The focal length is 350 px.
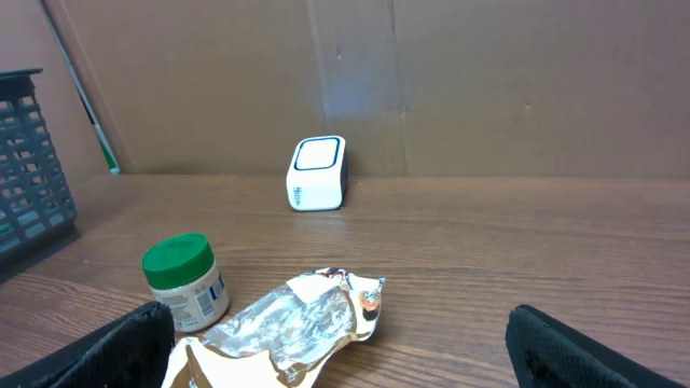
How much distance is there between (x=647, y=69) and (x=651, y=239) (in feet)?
0.762

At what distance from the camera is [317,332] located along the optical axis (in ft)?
0.956

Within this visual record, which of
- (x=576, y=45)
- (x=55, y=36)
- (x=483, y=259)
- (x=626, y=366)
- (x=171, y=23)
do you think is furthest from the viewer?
(x=55, y=36)

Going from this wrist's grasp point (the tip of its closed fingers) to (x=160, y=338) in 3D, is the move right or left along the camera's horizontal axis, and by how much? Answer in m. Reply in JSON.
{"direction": "left", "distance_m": 0.047}

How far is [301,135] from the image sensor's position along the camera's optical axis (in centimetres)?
70.2

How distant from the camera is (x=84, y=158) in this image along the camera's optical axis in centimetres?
96.9

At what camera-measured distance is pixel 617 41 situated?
17.83 inches

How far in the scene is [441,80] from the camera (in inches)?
21.85

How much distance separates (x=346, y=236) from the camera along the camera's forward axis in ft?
1.594

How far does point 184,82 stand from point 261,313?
0.626m

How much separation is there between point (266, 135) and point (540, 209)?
52.2cm

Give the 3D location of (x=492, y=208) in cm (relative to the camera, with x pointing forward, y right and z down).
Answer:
(49.7, 21.4, 2.3)

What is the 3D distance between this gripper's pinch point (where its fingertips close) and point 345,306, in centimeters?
22.4

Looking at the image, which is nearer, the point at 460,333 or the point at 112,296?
the point at 460,333

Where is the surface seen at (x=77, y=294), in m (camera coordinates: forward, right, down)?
(0.455, -0.348, 0.134)

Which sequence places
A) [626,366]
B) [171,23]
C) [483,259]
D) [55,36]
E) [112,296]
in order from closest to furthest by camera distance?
[626,366] → [483,259] → [112,296] → [171,23] → [55,36]

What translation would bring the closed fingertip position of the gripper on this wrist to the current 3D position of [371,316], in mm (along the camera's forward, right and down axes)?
(203, 25, 70)

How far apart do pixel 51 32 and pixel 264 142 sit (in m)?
0.656

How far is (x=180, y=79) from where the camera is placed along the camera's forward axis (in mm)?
762

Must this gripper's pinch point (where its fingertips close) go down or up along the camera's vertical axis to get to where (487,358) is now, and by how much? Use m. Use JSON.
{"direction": "down", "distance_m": 0.101}

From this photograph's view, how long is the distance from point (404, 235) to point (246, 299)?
0.703ft

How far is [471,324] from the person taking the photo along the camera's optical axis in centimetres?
31.7

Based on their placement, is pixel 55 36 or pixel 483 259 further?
pixel 55 36

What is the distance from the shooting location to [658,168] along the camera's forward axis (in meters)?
0.497

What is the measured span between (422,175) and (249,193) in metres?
0.332

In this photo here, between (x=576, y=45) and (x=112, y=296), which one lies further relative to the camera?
(x=576, y=45)

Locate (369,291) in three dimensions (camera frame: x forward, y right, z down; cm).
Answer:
(32.1, 2.5, 9.1)
